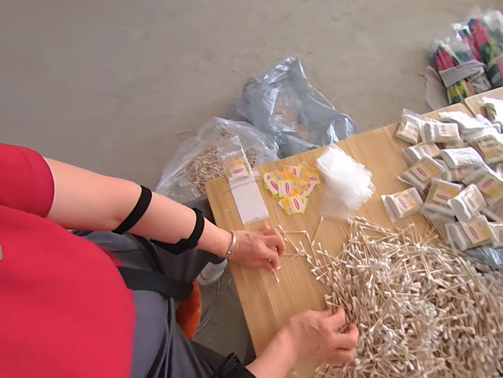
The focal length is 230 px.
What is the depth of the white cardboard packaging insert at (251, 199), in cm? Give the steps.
Opposite edges: (240, 179), (256, 221)
Actual span ≈ 10.5 cm
Span in the image = √((256 − 240)² + (221 − 179)²) = 45 px
Distance from the camera = focal length × actual span / span in the image = 230 × 10.5 / 45 = 53.7 cm
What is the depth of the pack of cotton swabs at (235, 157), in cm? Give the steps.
Opposite edges: (225, 139), (240, 179)
Actual span ≈ 10.4 cm
Span in the image = √((240 − 225)² + (179 − 139)²) = 43 px
Distance from the camera = focal length × actual span / span in the image = 230 × 10.4 / 43 = 55.6 cm
